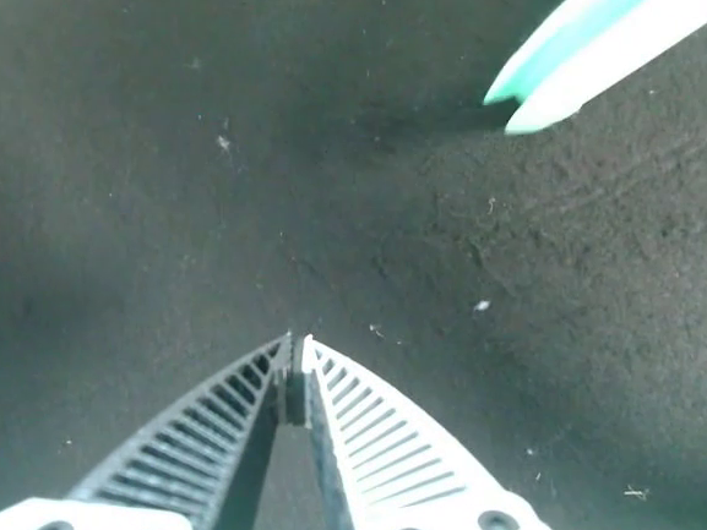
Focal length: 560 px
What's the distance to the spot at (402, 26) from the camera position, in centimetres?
27 centimetres

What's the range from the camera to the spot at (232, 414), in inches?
4 inches

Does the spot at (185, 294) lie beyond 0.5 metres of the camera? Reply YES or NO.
NO

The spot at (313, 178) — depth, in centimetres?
27 centimetres

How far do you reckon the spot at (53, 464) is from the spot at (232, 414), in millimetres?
219 millimetres

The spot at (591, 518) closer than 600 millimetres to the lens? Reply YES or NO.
YES

